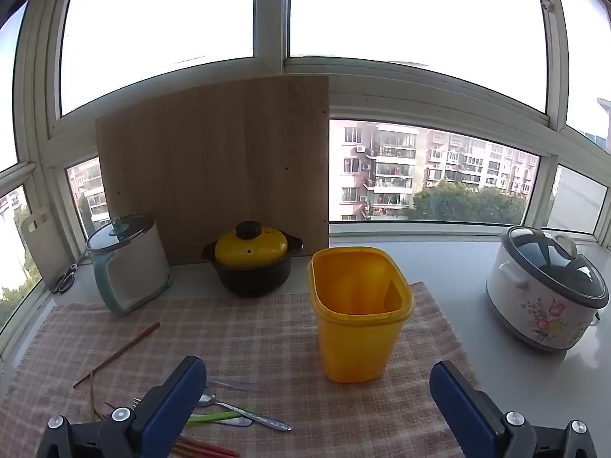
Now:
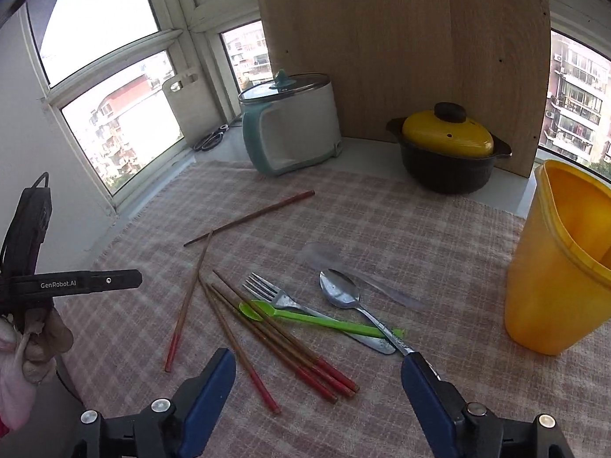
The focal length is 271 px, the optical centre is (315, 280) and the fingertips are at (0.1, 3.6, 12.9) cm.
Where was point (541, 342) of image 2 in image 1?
[356, 375]
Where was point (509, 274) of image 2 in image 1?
[318, 340]
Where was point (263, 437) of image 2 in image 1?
out of view
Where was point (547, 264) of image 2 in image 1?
[324, 330]
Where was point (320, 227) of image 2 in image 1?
[171, 351]
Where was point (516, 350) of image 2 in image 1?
[342, 387]
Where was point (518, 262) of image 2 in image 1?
[317, 331]
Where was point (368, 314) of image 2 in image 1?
[224, 404]
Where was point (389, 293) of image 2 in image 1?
[233, 385]
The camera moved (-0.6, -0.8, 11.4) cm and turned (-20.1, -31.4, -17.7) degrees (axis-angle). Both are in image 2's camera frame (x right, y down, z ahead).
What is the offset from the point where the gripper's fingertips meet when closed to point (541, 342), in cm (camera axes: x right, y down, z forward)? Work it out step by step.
In image 1: (356, 375)
Lens distortion: too large to triangulate
Depth ≈ 18.7 cm
Right of the camera ≈ 21.7 cm
Down from the camera ≈ 6.0 cm
Offset = (right, down, depth) − fingertips = (21.7, 6.0, 18.7) − (0.1, 3.6, 12.9) = (21.6, 2.4, 5.8) cm
Would closing now pinch that exact spot? no
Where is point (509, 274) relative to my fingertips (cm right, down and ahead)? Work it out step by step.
In image 1: (318, 340)
Lens distortion: too large to triangulate
Depth ≈ 24.7 cm
Right of the camera ≈ 21.8 cm
Down from the camera ≈ -0.6 cm
Offset = (right, down, depth) − fingertips = (21.8, -0.6, 24.7) − (0.1, 3.6, 12.9) = (21.7, -4.2, 11.8) cm
Would closing now pinch that exact spot? no
